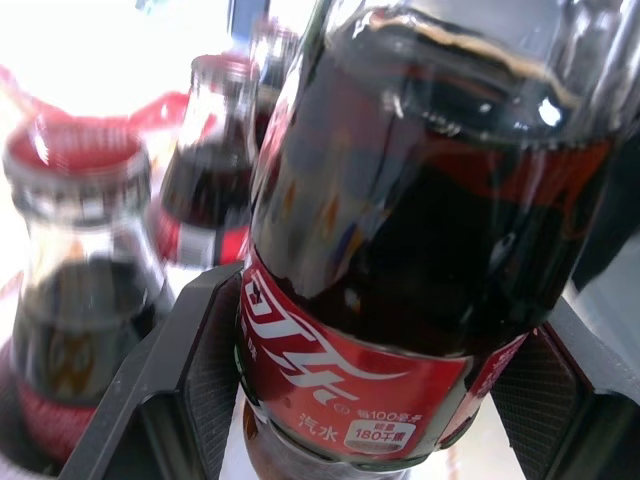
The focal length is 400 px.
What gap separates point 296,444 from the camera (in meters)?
0.072

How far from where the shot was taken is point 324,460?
2.82 inches

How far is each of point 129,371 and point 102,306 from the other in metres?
0.054

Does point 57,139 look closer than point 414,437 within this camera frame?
No

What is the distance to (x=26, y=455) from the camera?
0.362 feet

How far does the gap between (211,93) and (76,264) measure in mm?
89

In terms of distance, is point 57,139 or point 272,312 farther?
point 57,139

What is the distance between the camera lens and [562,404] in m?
0.061

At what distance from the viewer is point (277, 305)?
0.062 m

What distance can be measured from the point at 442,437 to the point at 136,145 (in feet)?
0.317

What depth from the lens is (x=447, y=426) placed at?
0.225 feet

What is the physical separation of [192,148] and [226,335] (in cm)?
11.7

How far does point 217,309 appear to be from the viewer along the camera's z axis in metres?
0.072

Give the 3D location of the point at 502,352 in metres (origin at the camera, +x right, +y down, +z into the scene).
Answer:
(0.029, 0.018, 0.063)

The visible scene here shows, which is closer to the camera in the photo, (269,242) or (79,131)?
(269,242)

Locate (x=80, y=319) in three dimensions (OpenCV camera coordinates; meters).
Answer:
(-0.065, 0.021, 0.107)

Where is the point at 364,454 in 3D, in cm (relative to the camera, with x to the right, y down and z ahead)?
(0.8, 3.7, 6.8)

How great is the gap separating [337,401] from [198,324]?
0.087ft

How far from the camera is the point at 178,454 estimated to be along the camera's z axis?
6.2 cm

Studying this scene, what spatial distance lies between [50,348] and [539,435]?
0.390ft

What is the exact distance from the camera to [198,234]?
0.609 ft
